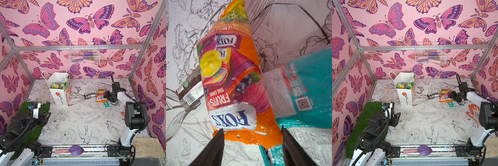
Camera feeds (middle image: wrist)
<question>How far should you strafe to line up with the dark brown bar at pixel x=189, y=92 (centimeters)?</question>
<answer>Approximately 12.8cm to the left.</answer>
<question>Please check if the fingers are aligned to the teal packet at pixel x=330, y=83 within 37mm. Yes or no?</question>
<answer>no</answer>
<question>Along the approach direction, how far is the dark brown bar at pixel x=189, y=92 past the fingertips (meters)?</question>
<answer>0.103m in the pointing direction.</answer>
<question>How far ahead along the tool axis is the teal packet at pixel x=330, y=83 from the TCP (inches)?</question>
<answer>About 0.5in along the axis.</answer>
